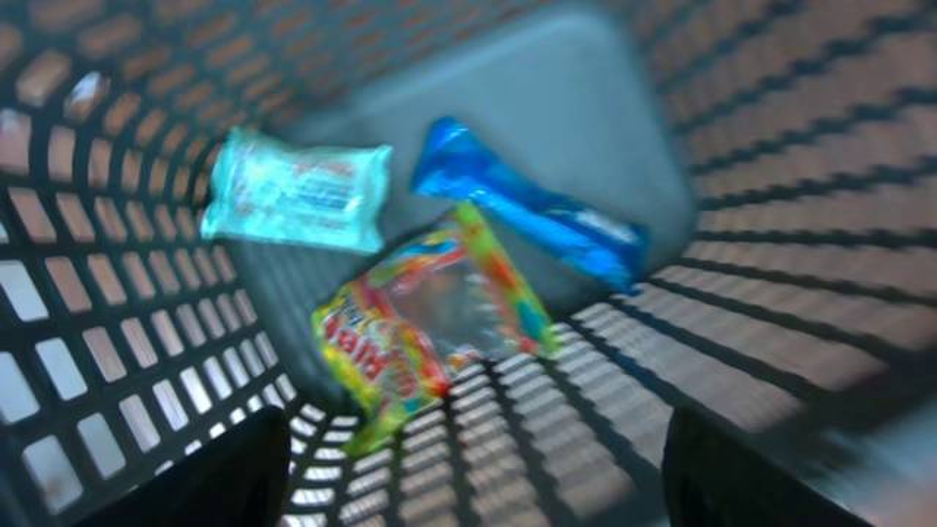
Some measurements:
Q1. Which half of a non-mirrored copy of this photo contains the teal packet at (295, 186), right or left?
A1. left

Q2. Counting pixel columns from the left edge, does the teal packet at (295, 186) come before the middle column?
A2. yes

